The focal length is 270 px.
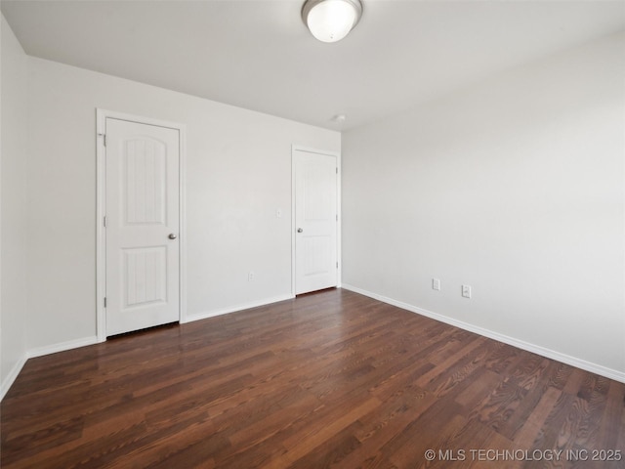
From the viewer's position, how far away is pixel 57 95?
2.22 m

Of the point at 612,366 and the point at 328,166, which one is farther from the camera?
the point at 328,166

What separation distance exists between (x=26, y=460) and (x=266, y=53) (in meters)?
2.81

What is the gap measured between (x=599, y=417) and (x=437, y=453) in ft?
3.54

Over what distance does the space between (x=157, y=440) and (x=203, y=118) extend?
9.27 feet

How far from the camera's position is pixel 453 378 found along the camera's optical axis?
6.27ft

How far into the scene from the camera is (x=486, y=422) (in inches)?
59.7

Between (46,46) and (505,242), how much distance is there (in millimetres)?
4069

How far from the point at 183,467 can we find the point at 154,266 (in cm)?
192

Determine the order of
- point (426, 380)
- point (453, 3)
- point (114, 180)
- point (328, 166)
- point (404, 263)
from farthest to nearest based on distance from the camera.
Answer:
point (328, 166) > point (404, 263) > point (114, 180) > point (426, 380) > point (453, 3)

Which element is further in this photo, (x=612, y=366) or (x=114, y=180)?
(x=114, y=180)

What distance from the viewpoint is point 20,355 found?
6.57ft

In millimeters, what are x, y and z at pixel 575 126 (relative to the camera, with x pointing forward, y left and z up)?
(2037, -2016, 827)

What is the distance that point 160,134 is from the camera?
2674 mm

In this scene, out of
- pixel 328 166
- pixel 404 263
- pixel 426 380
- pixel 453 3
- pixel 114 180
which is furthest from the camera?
pixel 328 166

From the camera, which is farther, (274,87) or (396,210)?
(396,210)

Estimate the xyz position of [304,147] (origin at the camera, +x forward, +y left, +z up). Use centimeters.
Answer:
(373, 12, 122)

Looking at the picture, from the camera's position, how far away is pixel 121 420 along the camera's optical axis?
152cm

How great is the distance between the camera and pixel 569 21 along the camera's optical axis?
1752mm

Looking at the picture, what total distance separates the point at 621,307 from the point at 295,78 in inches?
123

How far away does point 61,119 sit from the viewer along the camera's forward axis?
223 cm

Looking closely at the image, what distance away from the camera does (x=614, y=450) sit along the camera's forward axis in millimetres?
1344

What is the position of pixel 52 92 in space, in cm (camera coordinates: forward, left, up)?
(220, 215, 117)
